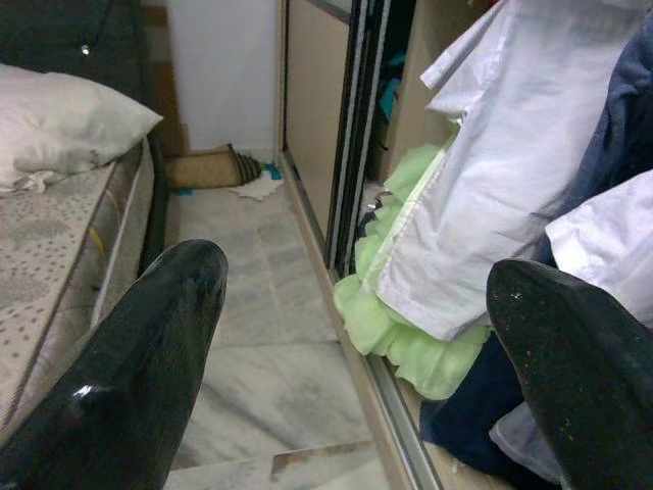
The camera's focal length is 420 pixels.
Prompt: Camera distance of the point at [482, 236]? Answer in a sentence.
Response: The point at [482, 236] lies at roughly 586 mm from the camera.

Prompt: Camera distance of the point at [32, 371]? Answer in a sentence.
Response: The point at [32, 371] lies at roughly 496 mm from the camera.

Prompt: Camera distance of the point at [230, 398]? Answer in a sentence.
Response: The point at [230, 398] lies at roughly 933 mm from the camera.

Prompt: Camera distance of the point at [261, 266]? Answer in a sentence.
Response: The point at [261, 266] lies at roughly 1304 mm from the camera.

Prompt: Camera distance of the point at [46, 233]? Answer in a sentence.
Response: The point at [46, 233] lies at roughly 705 mm from the camera.

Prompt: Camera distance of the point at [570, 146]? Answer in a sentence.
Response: The point at [570, 146] lies at roughly 544 mm from the camera.

